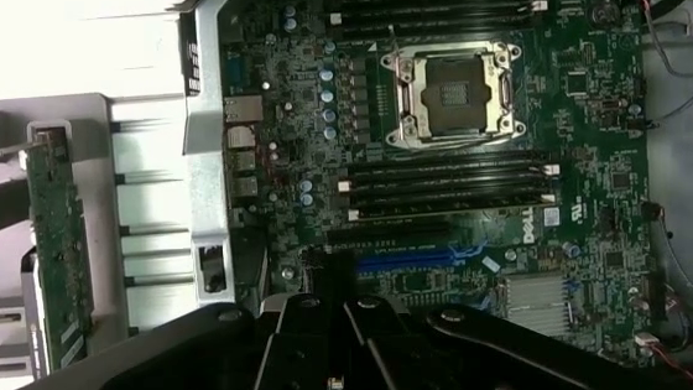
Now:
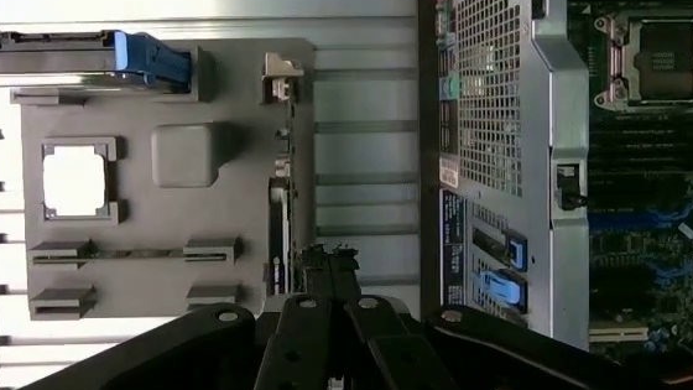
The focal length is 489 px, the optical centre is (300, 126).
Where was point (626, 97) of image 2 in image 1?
[416, 134]
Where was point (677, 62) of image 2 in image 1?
[468, 95]
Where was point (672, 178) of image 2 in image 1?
[473, 213]
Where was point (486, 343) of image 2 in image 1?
on the gripper
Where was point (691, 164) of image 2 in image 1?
[489, 197]
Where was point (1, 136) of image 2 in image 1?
out of view
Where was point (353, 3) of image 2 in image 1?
[144, 53]
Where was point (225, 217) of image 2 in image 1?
hidden
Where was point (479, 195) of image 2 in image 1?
hidden
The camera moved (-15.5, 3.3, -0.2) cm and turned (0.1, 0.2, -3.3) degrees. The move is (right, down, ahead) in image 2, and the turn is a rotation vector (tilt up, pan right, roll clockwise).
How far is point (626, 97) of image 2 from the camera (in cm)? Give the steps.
In image 1: (416, 134)
Lens distortion: small
With the camera's turn undone = (416, 134) rotated by (-0.1, -0.2, 3.3) degrees = (414, 141)
Shift in x = 414 - 626 = -212 px
Pixels from centre = 414 - 300 = 114 px
Depth = (focal length * move right - pixels from centre * move ahead) / shift = (489 * (-15.5) - 114 * (-0.2)) / (-212) = (-7579.5 - (-22.8)) / (-212) = -7556.7 / (-212) = 35.6 cm
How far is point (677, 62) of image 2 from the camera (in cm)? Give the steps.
In image 1: (468, 95)
Lens distortion: small
With the camera's turn undone = (468, 95) rotated by (-0.1, -0.2, 3.3) degrees = (468, 106)
Shift in x = 468 - 677 = -209 px
Pixels from centre = 468 - 300 = 168 px
Depth = (focal length * move right - pixels from centre * move ahead) / shift = (489 * (-15.5) - 168 * (-0.2)) / (-209) = (-7579.5 - (-33.6)) / (-209) = -7545.9 / (-209) = 36.1 cm
